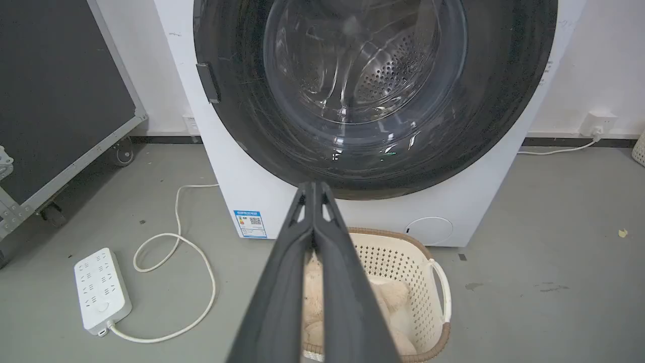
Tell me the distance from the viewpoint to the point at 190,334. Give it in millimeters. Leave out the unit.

533

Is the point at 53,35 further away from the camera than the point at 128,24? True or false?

False.

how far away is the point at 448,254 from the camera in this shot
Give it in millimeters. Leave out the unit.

656

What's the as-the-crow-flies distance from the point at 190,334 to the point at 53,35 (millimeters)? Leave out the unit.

985

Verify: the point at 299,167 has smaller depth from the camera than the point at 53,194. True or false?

True.

